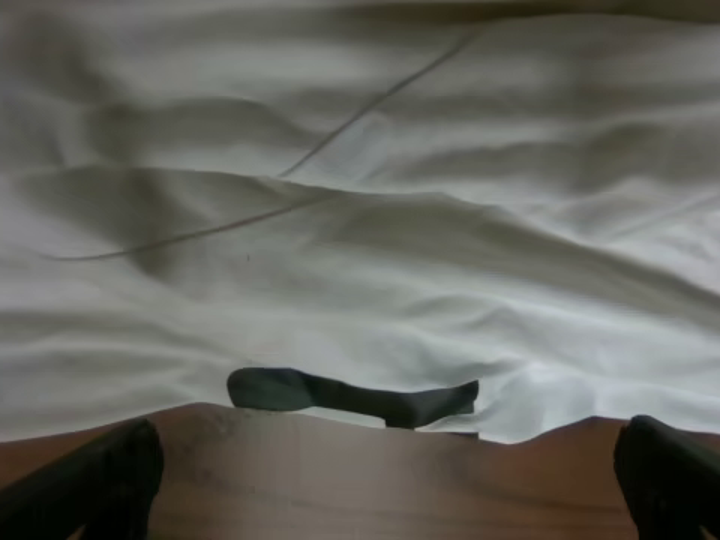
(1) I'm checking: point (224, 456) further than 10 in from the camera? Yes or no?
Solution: No.
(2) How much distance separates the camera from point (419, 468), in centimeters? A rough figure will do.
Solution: 21 cm.
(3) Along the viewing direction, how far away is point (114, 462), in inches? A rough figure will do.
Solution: 3 in.
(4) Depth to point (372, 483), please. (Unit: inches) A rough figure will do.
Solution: 8 in.
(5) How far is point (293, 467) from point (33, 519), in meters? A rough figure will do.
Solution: 0.15 m.
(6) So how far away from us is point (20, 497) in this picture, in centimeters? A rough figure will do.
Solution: 6 cm.
